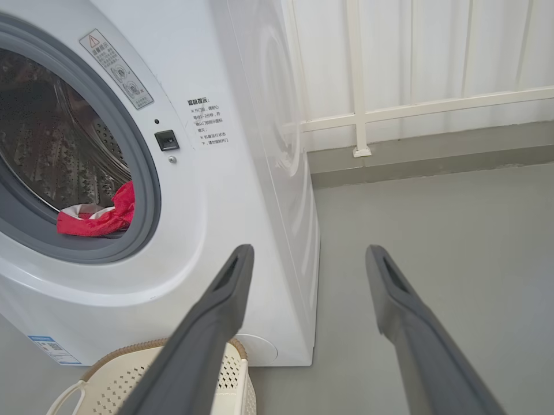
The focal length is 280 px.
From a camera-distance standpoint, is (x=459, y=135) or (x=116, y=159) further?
(x=459, y=135)

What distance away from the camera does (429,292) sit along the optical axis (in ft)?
2.04

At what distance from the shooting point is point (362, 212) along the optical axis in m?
0.97

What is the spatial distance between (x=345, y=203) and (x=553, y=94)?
0.90 m

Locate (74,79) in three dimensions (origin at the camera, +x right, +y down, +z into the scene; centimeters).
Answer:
(-21.3, -13.4, 32.0)

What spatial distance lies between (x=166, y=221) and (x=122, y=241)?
0.09 meters

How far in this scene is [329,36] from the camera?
3.637 ft

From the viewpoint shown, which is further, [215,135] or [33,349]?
[33,349]

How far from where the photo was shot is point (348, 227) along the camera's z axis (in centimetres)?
91.7

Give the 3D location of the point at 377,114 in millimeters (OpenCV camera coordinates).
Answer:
(413, -380, 1170)

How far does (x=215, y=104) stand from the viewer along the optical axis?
29.1 cm

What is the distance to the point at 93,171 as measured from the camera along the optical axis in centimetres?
75.5

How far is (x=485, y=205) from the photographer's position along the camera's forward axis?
0.85 meters

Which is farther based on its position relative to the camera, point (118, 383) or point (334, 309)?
point (334, 309)

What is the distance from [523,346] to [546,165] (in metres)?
0.84

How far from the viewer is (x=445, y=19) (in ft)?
3.29

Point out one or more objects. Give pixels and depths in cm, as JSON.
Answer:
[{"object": "white wall", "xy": [508, 40], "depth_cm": 98.3}, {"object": "low grey ledge", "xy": [479, 146], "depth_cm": 106.2}, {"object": "white railing", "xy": [450, 101], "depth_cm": 111.0}]

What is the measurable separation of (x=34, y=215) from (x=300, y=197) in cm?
46.5
